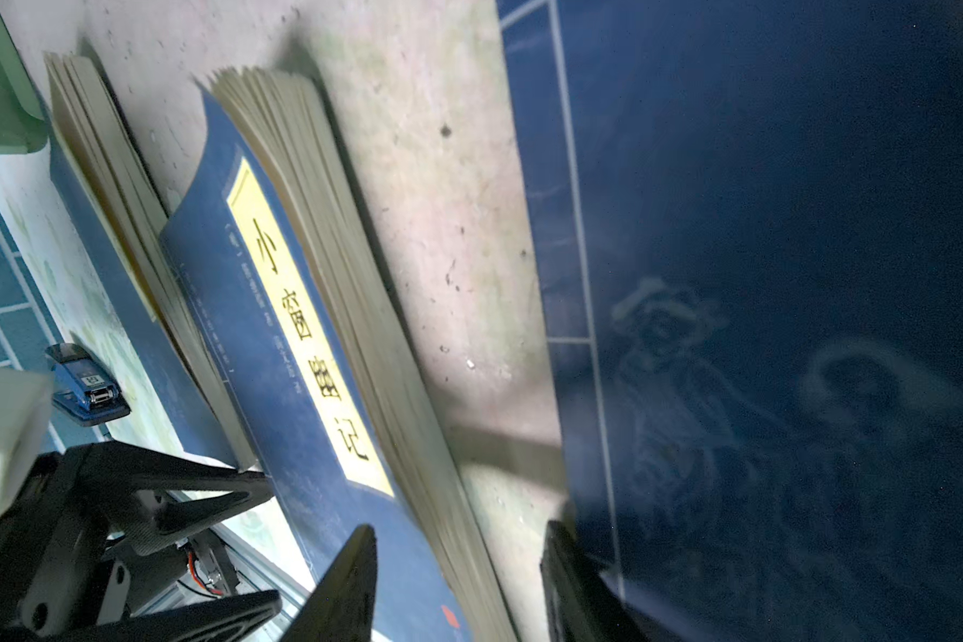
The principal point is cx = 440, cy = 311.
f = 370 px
where's the yellow label relative to the fingertips? xyz in cm, axes x right, y down, z forward (-5.2, -8.1, 0.1)
Locate the blue stapler in 3D relative to the camera. Output x, y, z in cm, where the axes are x right, y down, z forward. (-35.7, 5.7, 35.5)
